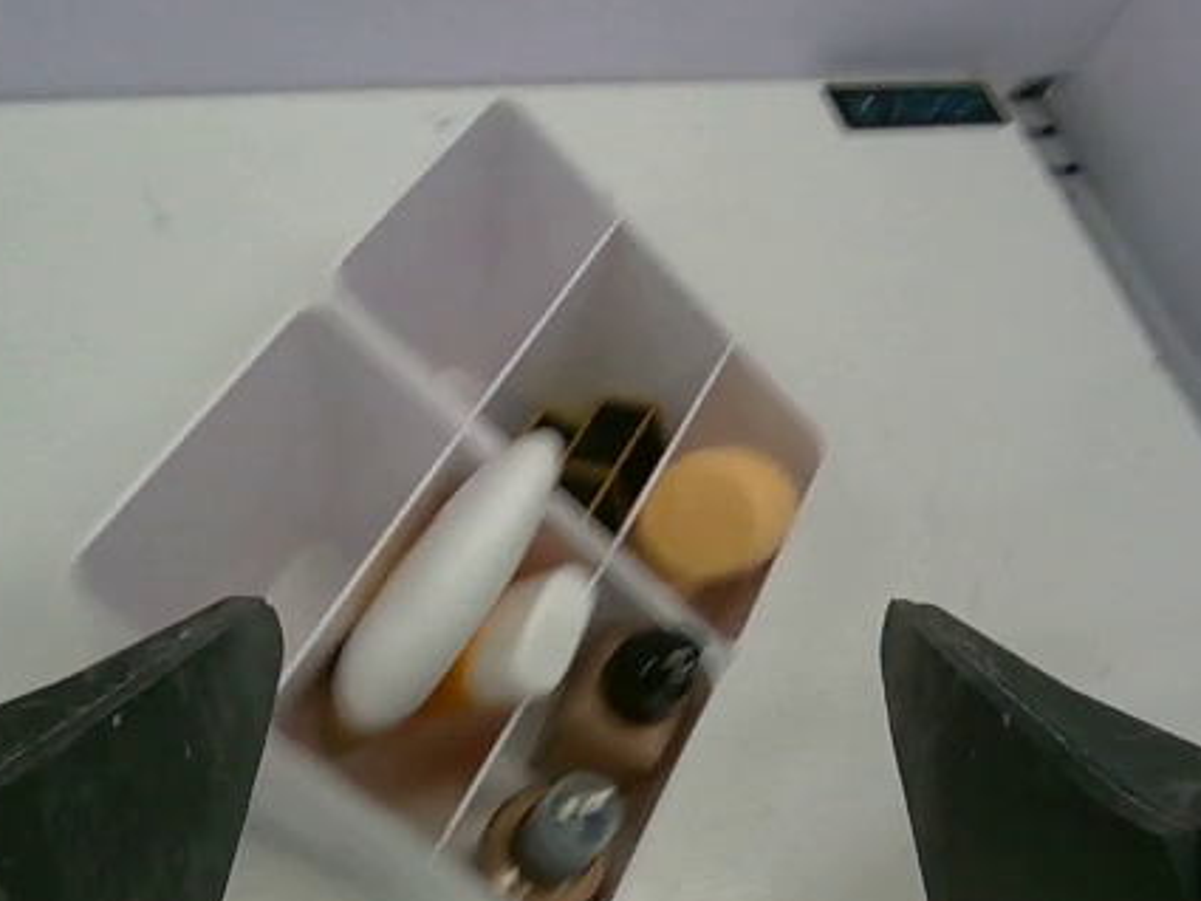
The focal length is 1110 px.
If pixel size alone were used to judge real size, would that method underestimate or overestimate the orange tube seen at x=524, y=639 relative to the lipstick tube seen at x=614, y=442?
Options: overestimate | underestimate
overestimate

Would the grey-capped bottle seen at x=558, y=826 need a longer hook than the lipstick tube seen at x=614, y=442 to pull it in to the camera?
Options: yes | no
no

